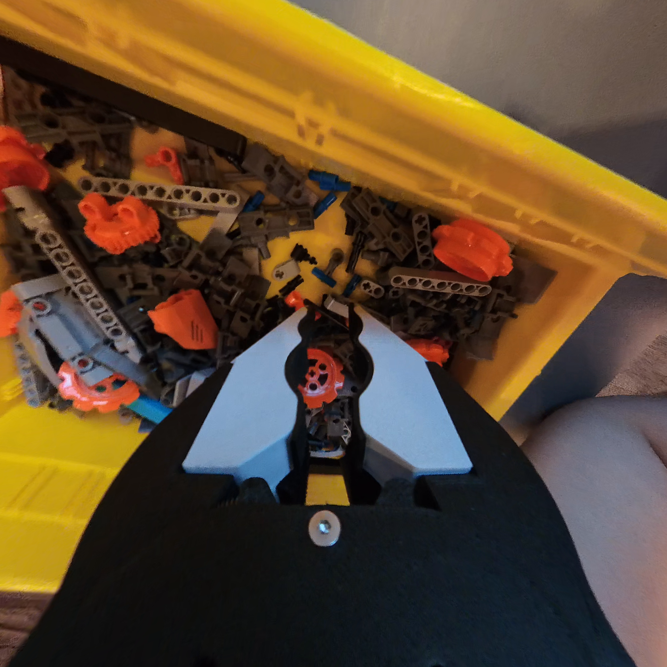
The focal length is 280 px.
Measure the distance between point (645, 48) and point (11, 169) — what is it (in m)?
0.28

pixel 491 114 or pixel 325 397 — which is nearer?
pixel 491 114

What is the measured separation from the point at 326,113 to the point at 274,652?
0.336 ft

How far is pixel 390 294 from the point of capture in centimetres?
16.2

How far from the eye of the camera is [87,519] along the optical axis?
143 mm

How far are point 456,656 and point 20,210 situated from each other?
0.19 metres

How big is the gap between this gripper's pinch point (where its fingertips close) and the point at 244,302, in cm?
5.1

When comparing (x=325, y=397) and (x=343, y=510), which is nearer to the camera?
(x=343, y=510)

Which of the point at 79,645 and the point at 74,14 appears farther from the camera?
the point at 74,14

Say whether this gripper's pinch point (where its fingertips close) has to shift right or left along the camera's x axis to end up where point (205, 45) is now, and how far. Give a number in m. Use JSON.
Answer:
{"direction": "left", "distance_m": 0.026}

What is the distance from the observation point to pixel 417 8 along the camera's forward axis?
0.12 m

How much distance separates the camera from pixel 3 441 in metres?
0.16

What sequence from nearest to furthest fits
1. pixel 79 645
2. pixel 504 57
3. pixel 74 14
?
pixel 79 645 → pixel 74 14 → pixel 504 57

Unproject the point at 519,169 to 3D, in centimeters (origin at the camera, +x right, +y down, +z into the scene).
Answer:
(4.1, -3.7, 6.2)

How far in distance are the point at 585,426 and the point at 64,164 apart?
35.0 centimetres

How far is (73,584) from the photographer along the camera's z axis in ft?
0.15

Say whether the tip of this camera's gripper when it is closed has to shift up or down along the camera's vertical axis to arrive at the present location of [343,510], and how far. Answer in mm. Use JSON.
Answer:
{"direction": "down", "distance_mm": 48}

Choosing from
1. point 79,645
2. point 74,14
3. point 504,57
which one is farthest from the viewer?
point 504,57

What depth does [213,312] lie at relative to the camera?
16.1cm

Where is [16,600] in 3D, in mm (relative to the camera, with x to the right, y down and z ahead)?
(-1940, 1630, 1711)

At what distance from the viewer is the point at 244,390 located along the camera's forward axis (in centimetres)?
8.5

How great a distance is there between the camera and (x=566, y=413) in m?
0.22

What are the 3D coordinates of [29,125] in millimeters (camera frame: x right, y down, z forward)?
(-118, -81, 109)

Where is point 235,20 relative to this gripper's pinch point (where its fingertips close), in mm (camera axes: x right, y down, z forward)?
(-15, -37, -107)

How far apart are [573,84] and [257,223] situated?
166 millimetres

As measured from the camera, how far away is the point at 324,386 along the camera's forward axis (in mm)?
170
